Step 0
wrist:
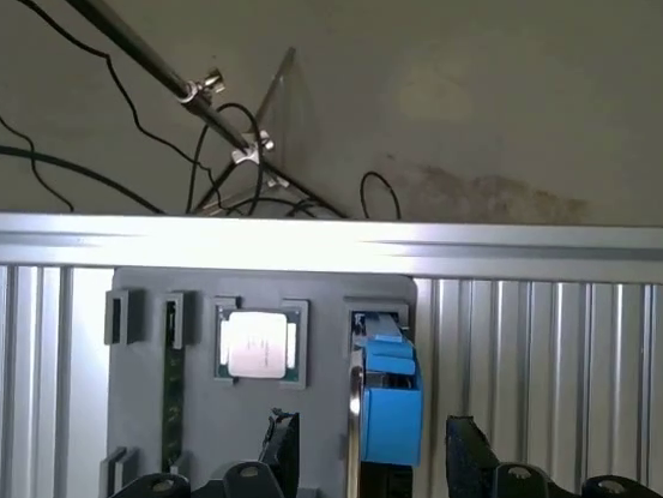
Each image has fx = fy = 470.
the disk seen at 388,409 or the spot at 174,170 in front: the disk seen at 388,409
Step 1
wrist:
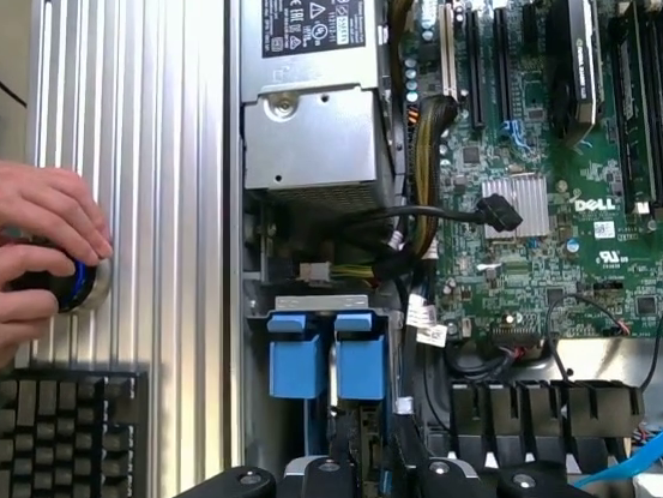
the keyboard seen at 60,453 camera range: 14.7 inches
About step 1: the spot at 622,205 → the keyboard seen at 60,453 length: 18.4 inches
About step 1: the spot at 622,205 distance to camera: 13.0 inches
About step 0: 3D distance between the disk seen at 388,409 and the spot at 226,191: 40.1 inches
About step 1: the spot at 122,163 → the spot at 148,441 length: 9.7 inches
